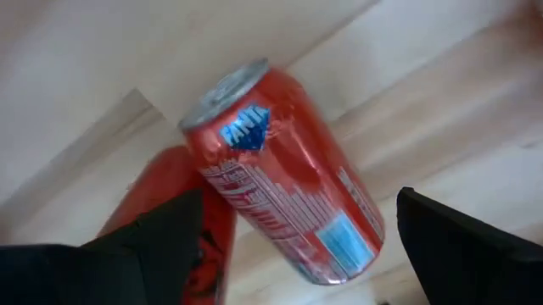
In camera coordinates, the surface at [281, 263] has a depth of 231 millimeters.
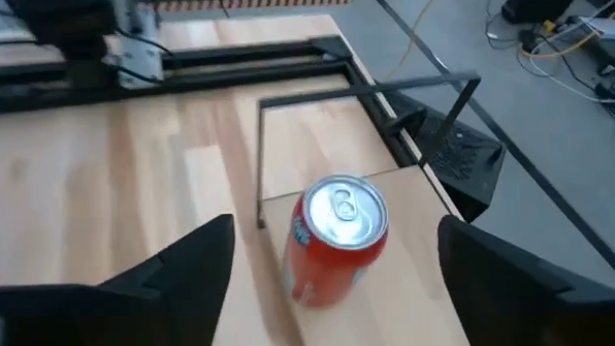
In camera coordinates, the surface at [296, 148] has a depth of 450 millimeters.
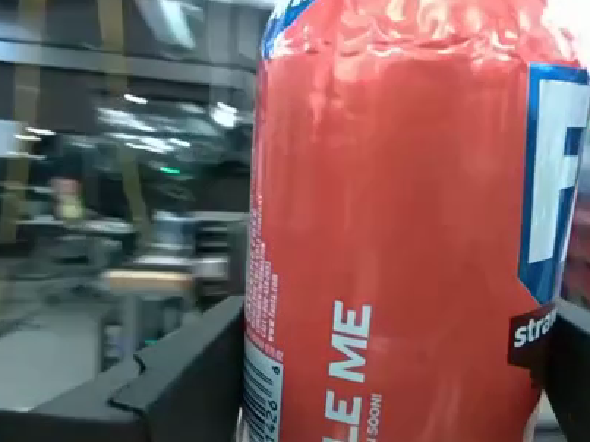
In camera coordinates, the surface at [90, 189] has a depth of 3594 millimeters.
